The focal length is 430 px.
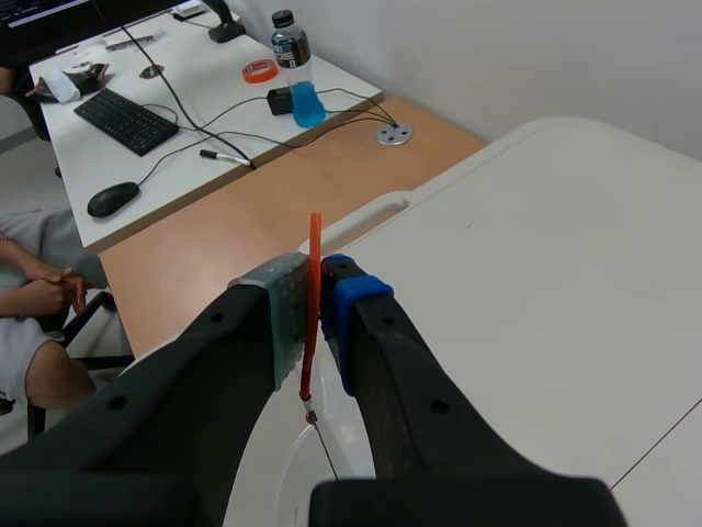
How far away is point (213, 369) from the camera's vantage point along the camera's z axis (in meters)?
0.079

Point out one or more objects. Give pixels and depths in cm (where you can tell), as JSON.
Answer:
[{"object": "bottle", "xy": [294, 66], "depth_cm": 82.4}, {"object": "keyboard", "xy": [126, 120], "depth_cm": 103.9}, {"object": "thin orange handle", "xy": [315, 235]}]

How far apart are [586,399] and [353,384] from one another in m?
0.233

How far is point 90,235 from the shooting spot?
794 mm

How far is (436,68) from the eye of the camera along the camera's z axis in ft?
2.638

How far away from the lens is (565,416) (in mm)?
269

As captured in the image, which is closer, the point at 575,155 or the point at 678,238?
the point at 678,238

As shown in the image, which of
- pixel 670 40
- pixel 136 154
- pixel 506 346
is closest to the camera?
pixel 506 346

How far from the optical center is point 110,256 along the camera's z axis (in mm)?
770

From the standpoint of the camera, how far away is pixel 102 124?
105.0 cm

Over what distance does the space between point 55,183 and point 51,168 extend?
0.187 metres

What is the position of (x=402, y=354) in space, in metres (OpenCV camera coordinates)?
(0.008, 0.017, 0.078)

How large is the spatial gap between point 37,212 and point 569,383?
1.325 metres

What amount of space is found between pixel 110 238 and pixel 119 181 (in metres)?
0.168

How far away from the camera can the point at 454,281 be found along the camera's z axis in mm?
348

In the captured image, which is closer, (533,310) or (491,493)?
(491,493)

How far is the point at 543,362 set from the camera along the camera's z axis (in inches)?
11.53

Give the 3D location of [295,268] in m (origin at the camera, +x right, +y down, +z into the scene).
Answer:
(-0.016, 0.002, 0.114)
